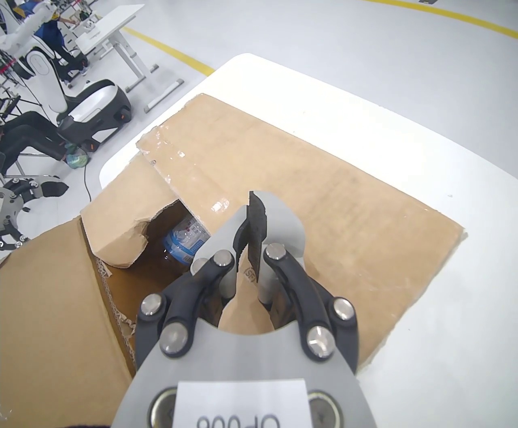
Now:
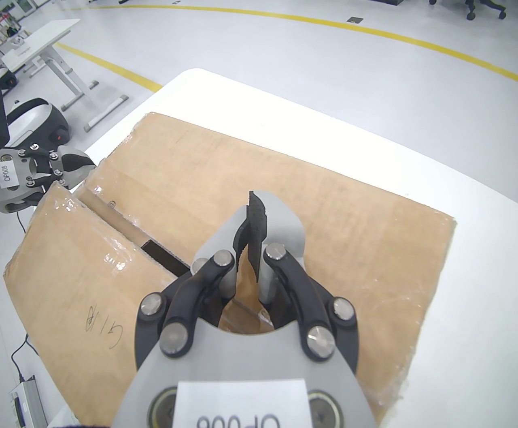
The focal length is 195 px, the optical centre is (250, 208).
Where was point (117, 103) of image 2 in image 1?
[174, 86]
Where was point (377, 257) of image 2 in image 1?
[373, 246]
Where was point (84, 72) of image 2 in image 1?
[147, 56]
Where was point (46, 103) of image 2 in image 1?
[113, 84]
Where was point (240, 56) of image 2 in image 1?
[293, 40]
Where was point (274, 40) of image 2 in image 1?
[332, 22]
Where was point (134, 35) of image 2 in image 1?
[193, 19]
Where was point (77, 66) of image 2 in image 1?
[141, 50]
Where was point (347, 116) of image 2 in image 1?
[404, 108]
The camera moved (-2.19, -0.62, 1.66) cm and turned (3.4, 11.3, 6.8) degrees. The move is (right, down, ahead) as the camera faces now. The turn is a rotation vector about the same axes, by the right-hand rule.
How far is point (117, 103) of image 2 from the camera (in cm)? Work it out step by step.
In image 1: (174, 86)
Lens distortion: small
Without the rotation = (174, 86) rotated by (-3.4, -11.3, -6.8) degrees = (114, 102)
Parallax in x = 114 − 117 = -3 px, too small to triangulate
Depth ≈ 165.3 cm
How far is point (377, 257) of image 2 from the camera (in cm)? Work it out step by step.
In image 1: (373, 246)
Lens distortion: too large to triangulate
Depth ≈ 11.5 cm
